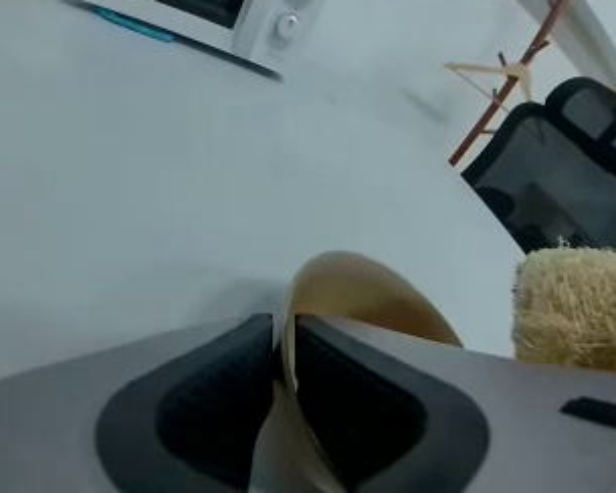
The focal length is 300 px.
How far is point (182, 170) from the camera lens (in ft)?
0.729

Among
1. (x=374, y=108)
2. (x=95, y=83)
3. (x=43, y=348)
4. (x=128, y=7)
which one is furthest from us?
(x=374, y=108)

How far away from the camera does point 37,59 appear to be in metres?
0.204

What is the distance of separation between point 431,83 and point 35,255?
122.2 cm

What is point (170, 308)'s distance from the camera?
0.154 m

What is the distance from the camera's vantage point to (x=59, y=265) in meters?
0.132

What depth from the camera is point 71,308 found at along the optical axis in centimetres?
12.5

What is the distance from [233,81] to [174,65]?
0.089 metres

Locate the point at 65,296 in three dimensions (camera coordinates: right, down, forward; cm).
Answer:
(-11.5, 3.0, 12.6)

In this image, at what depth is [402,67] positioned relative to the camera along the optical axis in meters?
0.935

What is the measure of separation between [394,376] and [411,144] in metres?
0.591

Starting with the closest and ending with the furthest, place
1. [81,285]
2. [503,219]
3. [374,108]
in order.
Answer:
[81,285] → [374,108] → [503,219]

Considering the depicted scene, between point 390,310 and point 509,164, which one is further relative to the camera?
point 509,164

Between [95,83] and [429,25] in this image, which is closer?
[95,83]

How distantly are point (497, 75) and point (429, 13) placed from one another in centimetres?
34.5

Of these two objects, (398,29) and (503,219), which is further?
(398,29)

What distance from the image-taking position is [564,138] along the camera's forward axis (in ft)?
2.095

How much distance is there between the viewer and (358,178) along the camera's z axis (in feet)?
1.171

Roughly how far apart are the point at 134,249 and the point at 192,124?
16.3cm

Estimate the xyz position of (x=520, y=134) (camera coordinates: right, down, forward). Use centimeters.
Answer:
(60.8, -28.4, 73.6)

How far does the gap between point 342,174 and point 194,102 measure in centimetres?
18.9

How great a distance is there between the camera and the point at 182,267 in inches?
6.77

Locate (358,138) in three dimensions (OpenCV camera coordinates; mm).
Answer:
(82, -167, 457)
